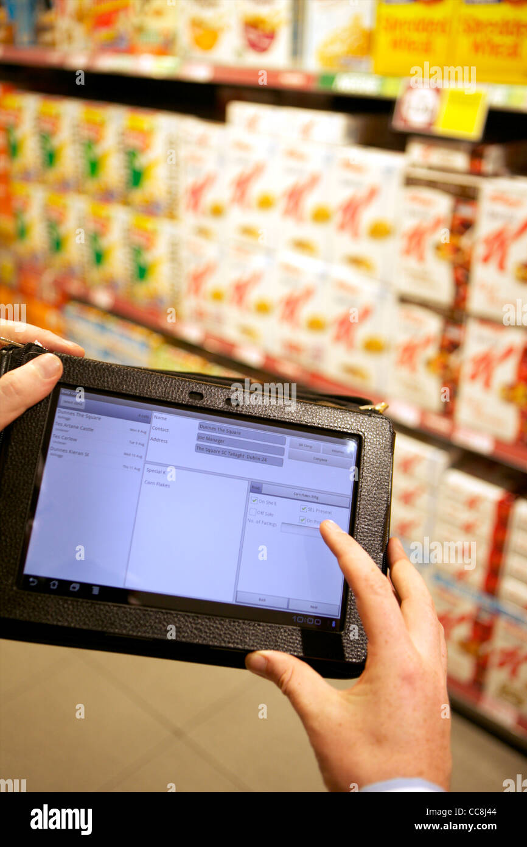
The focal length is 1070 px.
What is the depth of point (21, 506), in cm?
165.3
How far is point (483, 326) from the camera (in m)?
2.396
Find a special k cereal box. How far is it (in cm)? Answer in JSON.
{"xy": [436, 237], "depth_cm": 240.6}
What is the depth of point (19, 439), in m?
1.659
